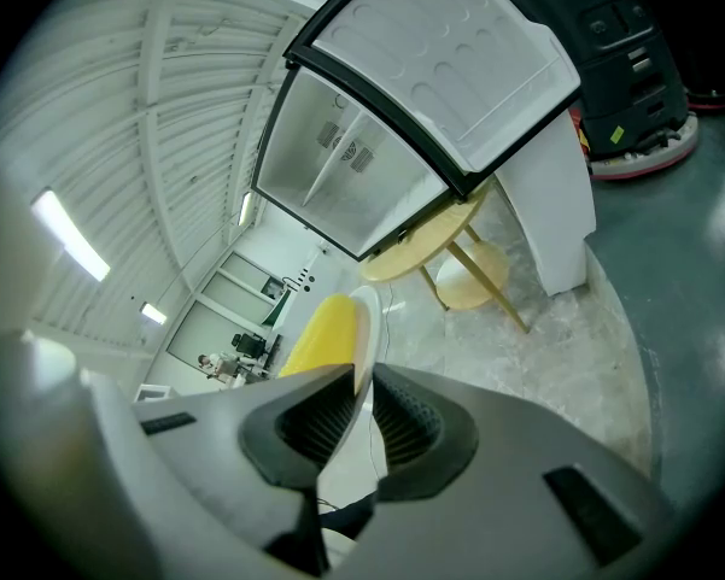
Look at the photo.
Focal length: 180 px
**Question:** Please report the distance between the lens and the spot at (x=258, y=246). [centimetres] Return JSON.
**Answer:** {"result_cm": 464.2}

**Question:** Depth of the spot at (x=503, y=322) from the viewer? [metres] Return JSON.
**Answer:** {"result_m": 0.785}

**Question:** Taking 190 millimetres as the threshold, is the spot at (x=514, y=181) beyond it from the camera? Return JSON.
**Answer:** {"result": true}

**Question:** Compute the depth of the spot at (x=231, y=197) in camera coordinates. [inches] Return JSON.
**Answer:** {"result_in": 133.0}

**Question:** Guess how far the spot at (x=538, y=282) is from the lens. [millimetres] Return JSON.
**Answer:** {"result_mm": 702}

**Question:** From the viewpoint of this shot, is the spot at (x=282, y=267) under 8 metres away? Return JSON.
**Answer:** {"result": true}

